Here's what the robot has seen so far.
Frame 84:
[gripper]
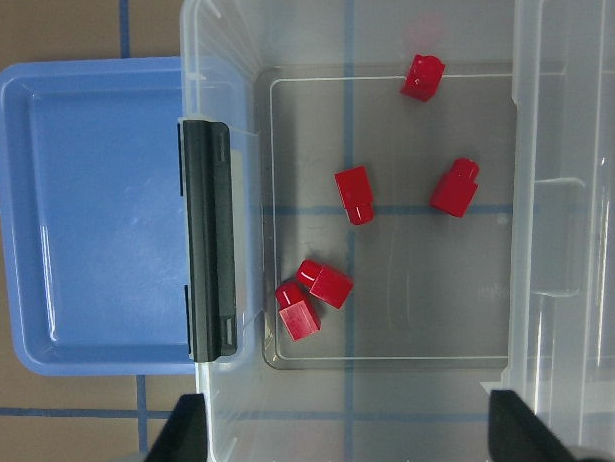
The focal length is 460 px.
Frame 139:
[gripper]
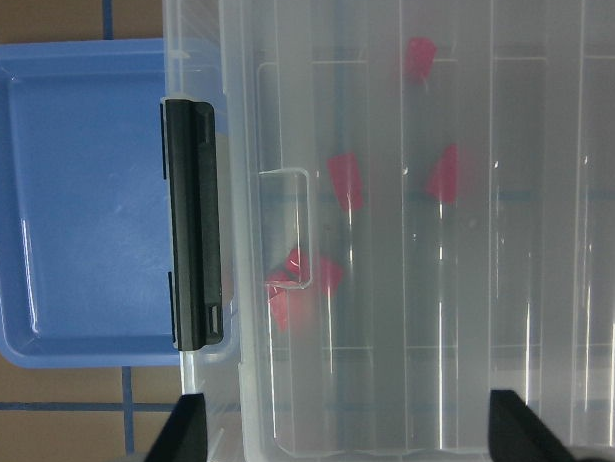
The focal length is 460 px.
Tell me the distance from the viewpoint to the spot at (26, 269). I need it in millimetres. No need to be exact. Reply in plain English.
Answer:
Looking through the camera, the spot at (26, 269) is about 509 mm away.
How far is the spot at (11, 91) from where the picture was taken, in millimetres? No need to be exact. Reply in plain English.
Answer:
The spot at (11, 91) lies at roughly 489 mm from the camera.
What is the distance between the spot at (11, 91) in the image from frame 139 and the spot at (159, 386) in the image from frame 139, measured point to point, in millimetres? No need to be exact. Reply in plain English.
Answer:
The Euclidean distance from the spot at (11, 91) in the image from frame 139 to the spot at (159, 386) in the image from frame 139 measures 356 mm.
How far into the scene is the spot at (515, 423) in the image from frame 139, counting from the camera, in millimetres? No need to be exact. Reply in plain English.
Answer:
Measured from the camera, the spot at (515, 423) in the image from frame 139 is 126 mm away.
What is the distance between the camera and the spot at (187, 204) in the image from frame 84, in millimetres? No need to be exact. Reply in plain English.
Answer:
The spot at (187, 204) in the image from frame 84 sits 336 mm from the camera.
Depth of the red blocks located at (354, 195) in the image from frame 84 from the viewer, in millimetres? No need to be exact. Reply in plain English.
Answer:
The camera is separated from the red blocks located at (354, 195) in the image from frame 84 by 467 mm.
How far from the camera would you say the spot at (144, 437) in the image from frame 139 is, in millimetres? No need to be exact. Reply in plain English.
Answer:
The depth of the spot at (144, 437) in the image from frame 139 is 531 mm.
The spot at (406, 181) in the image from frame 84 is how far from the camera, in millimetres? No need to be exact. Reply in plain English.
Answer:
The range from the camera to the spot at (406, 181) in the image from frame 84 is 500 mm.
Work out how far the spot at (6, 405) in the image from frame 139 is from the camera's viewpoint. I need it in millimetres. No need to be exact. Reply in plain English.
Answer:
The spot at (6, 405) in the image from frame 139 has a depth from the camera of 530 mm.
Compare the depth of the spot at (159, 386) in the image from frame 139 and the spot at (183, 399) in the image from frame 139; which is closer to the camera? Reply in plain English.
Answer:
Of the spot at (159, 386) in the image from frame 139 and the spot at (183, 399) in the image from frame 139, nearest the camera position is the spot at (183, 399) in the image from frame 139.
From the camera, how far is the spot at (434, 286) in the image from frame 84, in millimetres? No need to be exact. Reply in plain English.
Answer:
Looking through the camera, the spot at (434, 286) in the image from frame 84 is about 509 mm away.
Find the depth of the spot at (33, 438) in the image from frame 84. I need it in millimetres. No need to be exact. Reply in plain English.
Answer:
Measured from the camera, the spot at (33, 438) in the image from frame 84 is 548 mm away.
